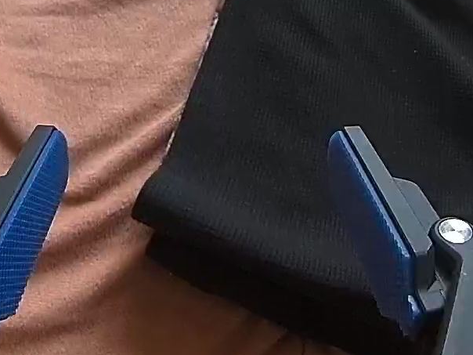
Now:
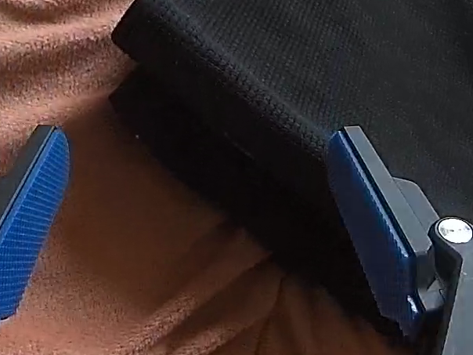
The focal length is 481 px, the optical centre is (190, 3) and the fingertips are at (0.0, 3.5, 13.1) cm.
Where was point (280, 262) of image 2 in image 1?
[297, 334]
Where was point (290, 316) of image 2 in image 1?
out of view
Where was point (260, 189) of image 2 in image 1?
[267, 289]
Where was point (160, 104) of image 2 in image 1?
[183, 250]
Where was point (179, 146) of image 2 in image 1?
[201, 272]
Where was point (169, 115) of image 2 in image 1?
[189, 253]
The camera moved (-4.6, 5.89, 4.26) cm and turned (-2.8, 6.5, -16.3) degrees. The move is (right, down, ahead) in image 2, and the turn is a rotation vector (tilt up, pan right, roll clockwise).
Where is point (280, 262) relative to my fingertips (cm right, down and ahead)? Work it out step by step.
Same point in image 1: (297, 334)
Lens distortion: noticeable, but triangulation still works here
Corrected for the turn = (297, 334) rotated by (2.8, -6.5, 16.3) degrees = (150, 307)
Disparity in x = 150 - 280 = -130 px
Pixels from centre = 150 - 190 = -40 px
Depth = (focal length * move right - pixels from centre * move ahead) / disparity = (481 * (-4.6) - (-40) * 4.26) / (-130) = (-2212.6 - (-170.4)) / (-130) = -2042.2 / (-130) = 15.7 cm
Right of the camera: about 3.3 cm
Down from the camera: about 9.6 cm
From the fingertips = (right, down, depth) - fingertips = (3.3, 9.6, 15.7) - (0.0, 3.5, 13.1) = (3.3, 6.1, 2.6) cm
Between the fingers? no
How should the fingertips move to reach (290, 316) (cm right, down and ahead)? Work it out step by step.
Same point in image 1: out of view, so can't triangulate
Depth by eye: about 13.8 cm
Right of the camera: about 3.5 cm
Down from the camera: about 10.8 cm
From the fingertips = (right, down, depth) - fingertips = (3.5, 10.8, 13.8) - (0.0, 3.5, 13.1) = (3.5, 7.3, 0.7) cm
Between the fingers? no
